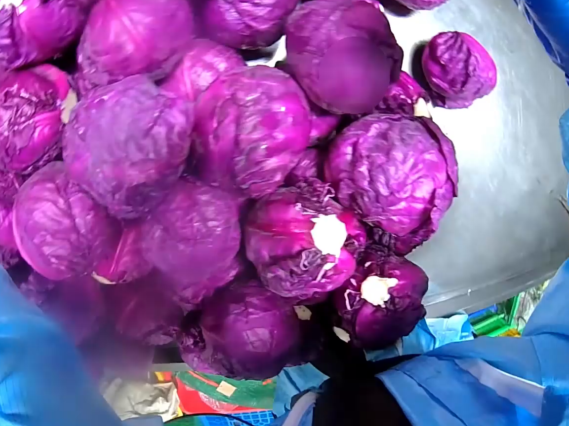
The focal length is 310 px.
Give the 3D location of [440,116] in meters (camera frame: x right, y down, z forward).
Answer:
(0.246, -0.154, 0.420)

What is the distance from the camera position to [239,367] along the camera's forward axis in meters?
0.283

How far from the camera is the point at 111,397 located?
3.034 ft

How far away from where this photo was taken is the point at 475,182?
0.450m

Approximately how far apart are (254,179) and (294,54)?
0.110m

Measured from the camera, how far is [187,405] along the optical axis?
3.819ft

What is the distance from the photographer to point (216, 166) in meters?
0.231

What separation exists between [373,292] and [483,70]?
1.040ft

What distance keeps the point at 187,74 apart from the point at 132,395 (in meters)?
1.209

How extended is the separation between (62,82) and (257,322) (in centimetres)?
30.5

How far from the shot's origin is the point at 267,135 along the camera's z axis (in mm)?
225

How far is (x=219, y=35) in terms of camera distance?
0.878 ft

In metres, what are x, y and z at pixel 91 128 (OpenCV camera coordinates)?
(-0.139, -0.059, 0.179)

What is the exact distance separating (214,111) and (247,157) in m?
0.044

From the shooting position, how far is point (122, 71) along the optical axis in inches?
7.75

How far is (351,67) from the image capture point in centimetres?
21.5

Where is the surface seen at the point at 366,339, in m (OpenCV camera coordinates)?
(0.091, 0.144, 0.314)

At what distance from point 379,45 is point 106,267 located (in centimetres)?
35.7
